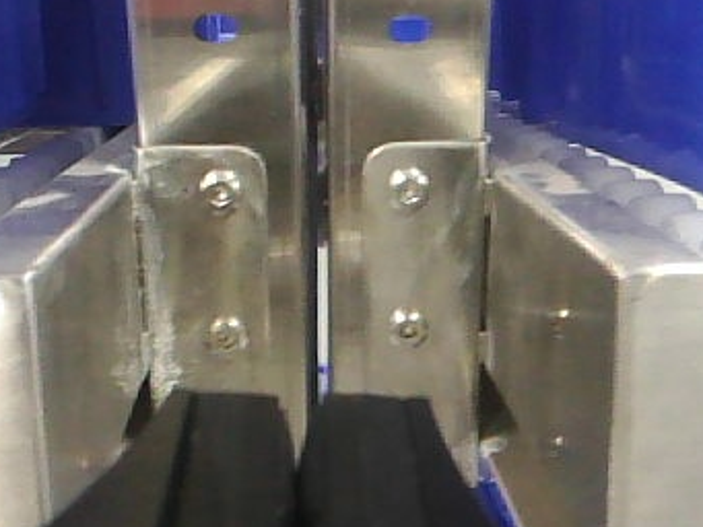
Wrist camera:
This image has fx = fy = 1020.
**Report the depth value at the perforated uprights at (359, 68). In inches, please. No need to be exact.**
The camera is 12in from the perforated uprights at (359, 68).

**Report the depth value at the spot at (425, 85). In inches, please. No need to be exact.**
The camera is 12in from the spot at (425, 85).

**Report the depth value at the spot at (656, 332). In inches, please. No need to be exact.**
The camera is 8in from the spot at (656, 332).

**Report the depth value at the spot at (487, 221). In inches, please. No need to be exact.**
The camera is 12in from the spot at (487, 221).

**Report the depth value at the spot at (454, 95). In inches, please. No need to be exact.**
The camera is 12in from the spot at (454, 95).

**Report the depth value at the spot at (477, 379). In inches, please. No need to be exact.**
The camera is 13in from the spot at (477, 379).

